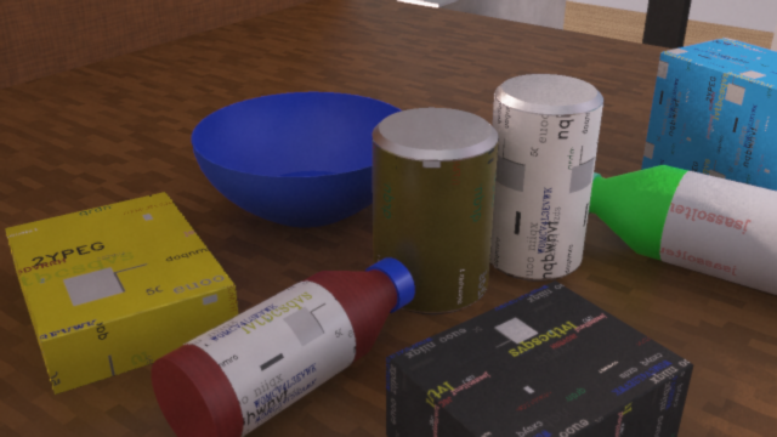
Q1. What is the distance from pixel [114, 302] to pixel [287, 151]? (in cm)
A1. 25.2

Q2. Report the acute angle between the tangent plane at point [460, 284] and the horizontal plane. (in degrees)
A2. 90

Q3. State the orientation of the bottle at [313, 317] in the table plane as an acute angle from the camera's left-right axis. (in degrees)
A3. 47

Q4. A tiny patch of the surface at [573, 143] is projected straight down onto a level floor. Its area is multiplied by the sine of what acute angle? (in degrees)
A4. 0

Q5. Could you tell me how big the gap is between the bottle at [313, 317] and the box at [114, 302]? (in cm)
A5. 2.8

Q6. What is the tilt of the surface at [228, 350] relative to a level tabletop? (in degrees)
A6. 17

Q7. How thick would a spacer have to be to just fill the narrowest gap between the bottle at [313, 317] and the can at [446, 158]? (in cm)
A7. 0.5

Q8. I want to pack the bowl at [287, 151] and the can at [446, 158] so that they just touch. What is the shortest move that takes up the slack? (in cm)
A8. 2.5

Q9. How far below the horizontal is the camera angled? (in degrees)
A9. 29

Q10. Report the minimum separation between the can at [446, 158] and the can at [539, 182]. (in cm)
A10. 0.9

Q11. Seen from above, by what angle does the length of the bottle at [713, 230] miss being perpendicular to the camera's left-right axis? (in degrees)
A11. 56

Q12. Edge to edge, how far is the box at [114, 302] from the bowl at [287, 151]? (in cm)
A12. 2.9

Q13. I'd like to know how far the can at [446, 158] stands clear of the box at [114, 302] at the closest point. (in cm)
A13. 9.0

